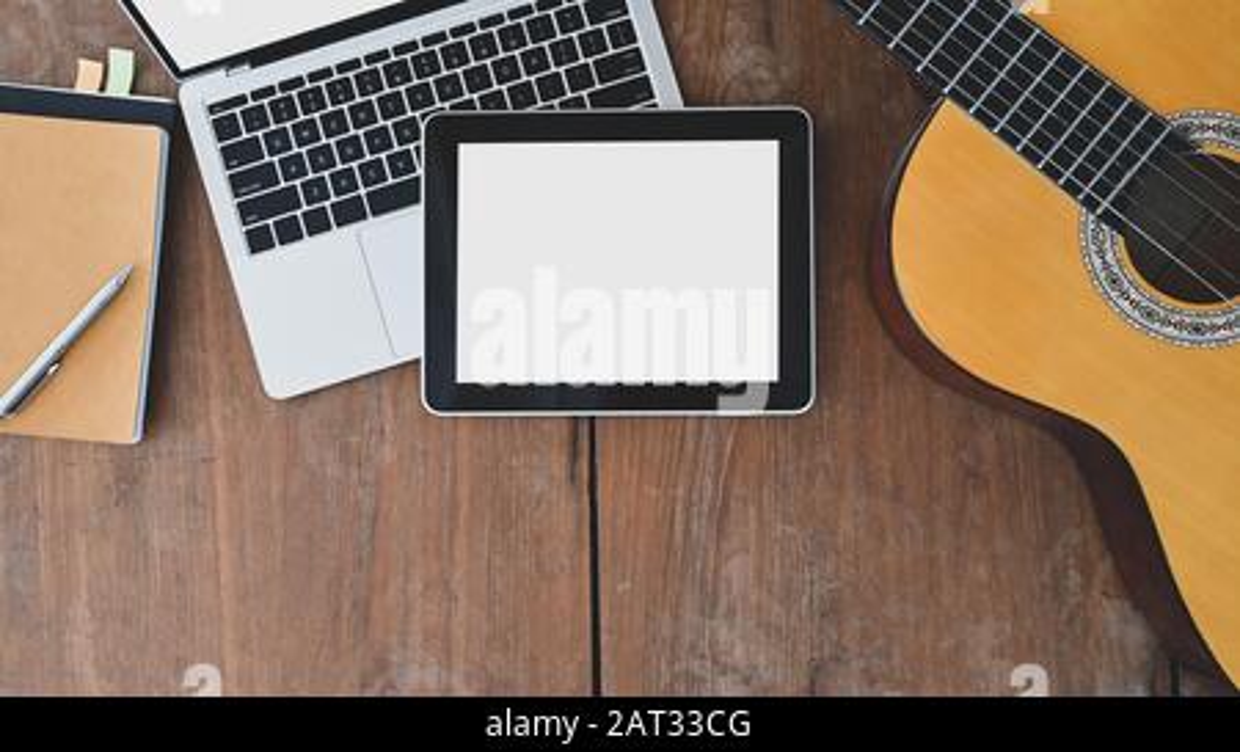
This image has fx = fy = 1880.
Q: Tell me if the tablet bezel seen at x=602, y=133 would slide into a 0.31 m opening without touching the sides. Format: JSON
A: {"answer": true}
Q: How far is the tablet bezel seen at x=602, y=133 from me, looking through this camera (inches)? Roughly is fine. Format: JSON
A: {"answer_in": 46}
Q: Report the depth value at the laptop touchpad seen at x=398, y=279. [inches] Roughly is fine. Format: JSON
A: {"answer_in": 47}
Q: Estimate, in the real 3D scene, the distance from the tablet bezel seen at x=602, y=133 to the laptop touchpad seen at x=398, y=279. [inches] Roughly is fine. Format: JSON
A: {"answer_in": 6}
